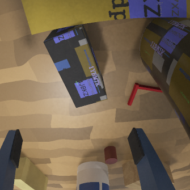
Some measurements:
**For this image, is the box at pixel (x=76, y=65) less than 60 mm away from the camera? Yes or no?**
No.

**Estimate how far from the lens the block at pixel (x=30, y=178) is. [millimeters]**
256 mm.

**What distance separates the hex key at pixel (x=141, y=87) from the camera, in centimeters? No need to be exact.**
18 cm.

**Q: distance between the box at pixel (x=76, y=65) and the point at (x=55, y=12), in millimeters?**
43 mm.

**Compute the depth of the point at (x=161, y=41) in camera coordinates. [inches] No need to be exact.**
4 in.

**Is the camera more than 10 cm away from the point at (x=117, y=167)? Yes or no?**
Yes.

